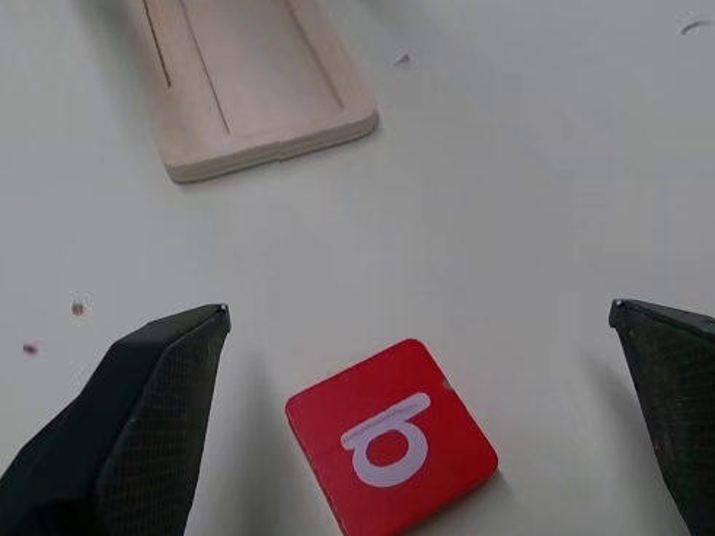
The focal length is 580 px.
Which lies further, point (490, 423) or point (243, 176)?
point (243, 176)

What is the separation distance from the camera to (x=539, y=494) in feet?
0.369

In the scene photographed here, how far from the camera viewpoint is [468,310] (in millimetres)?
134

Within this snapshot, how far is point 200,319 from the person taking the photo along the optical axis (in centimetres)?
9.2

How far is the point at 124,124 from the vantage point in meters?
0.163

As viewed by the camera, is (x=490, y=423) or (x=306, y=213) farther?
(x=306, y=213)

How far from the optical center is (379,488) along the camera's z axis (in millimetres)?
105

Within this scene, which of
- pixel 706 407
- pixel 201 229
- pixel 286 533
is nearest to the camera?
pixel 706 407

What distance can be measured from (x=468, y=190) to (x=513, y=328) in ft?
0.139

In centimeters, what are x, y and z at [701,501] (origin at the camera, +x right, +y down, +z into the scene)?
(4.7, 3.2, 7.7)

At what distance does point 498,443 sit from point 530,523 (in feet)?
0.052

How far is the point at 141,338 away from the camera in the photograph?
79mm

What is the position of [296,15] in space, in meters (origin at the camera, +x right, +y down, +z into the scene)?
(-0.019, -0.081, 0.183)

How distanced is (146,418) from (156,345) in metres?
0.012

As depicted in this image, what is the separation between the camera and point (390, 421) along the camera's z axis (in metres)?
0.111

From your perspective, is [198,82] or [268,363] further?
[198,82]

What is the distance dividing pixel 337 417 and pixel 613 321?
0.054 m

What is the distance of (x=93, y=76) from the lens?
0.566ft

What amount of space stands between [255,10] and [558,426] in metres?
0.153

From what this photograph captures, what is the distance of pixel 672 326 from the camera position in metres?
0.085

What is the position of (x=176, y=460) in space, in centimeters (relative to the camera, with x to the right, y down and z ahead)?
(-2.4, 2.6, 7.6)

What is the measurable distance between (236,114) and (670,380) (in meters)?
0.127

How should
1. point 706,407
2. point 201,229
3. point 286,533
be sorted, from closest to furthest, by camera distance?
1. point 706,407
2. point 286,533
3. point 201,229
